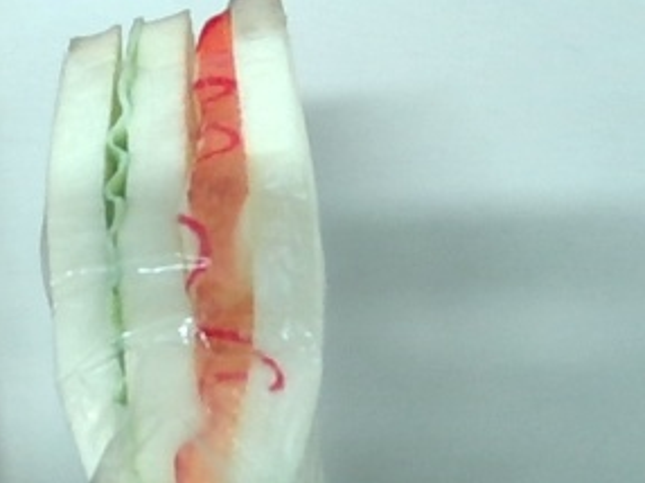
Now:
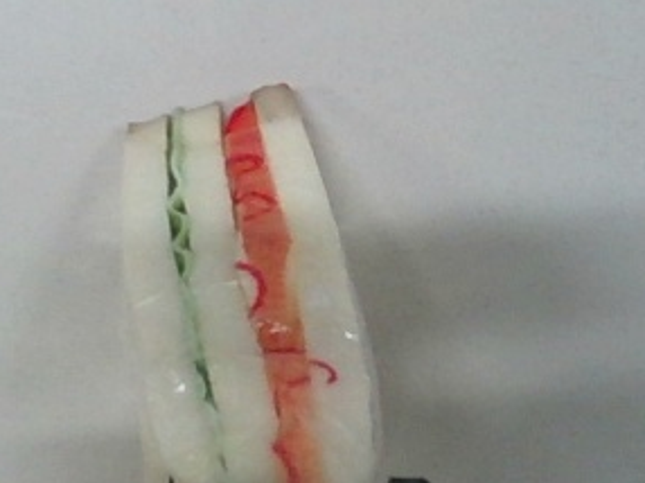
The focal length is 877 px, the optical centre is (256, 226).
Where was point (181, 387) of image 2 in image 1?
moved
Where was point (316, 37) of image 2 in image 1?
[572, 5]
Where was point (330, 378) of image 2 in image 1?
moved
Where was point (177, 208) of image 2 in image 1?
moved
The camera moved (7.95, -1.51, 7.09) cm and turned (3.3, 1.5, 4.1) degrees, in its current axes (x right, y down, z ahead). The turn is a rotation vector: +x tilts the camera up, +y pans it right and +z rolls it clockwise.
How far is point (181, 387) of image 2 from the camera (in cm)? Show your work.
Match in image 1: it moved, so can't triangulate
Estimated depth ≈ 18.4 cm
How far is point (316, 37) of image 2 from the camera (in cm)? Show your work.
Match in image 1: (572, 5)
Lens distortion: small
Without the rotation = (572, 5) rotated by (-3.3, -1.5, -4.1) degrees = (528, 39)
Shift in x = 528 - 316 = 212 px
Pixels from centre = 528 - 256 = 272 px
Depth = (focal length × move right - pixels from centre × move ahead) / shift = (877 × 7.95 - 272 × 7.09) / 212 = (6972.15 - 1928.48) / 212 = 5043.67 / 212 = 23.8 cm
